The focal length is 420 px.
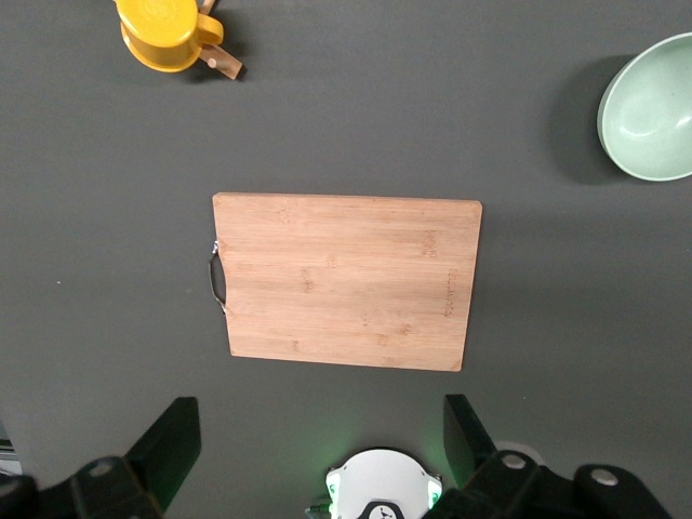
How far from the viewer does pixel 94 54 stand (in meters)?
0.49

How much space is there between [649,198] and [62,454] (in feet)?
3.22

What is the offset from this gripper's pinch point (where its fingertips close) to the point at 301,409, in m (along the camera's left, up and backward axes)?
(0.064, -0.161, -0.479)

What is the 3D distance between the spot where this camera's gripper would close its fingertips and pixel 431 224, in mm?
378

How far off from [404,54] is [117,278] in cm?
48.3

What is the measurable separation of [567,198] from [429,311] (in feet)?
0.71

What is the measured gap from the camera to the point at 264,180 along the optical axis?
52.0cm

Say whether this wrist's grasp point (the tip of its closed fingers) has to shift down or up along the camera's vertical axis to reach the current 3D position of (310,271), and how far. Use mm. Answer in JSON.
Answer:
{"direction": "up", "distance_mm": 52}

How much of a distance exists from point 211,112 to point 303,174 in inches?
5.13

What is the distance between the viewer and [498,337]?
567 millimetres

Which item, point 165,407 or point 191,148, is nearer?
point 191,148

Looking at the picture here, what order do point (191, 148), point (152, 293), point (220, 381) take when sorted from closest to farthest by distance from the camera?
point (191, 148) → point (152, 293) → point (220, 381)

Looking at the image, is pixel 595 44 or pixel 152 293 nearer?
pixel 595 44

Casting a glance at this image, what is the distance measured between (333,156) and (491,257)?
234mm

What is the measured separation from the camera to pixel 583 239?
509 millimetres

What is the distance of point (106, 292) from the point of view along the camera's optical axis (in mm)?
602

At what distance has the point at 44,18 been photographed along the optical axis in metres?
0.48

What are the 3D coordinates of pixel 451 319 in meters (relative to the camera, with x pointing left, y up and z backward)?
(-0.135, -0.073, -0.553)

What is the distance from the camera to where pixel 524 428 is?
617 mm

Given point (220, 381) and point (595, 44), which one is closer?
point (595, 44)

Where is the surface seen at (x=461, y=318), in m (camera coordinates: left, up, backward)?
(-0.147, -0.071, -0.551)

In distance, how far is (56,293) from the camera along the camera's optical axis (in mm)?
611

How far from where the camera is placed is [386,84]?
0.47 meters

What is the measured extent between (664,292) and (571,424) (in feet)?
0.75

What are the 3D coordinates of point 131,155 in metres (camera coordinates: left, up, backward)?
(0.275, 0.137, -0.525)

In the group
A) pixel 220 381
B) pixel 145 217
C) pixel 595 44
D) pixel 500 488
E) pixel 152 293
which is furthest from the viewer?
pixel 220 381

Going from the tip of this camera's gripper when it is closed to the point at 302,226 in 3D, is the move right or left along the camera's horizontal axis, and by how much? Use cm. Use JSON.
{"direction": "left", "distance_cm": 4.9}
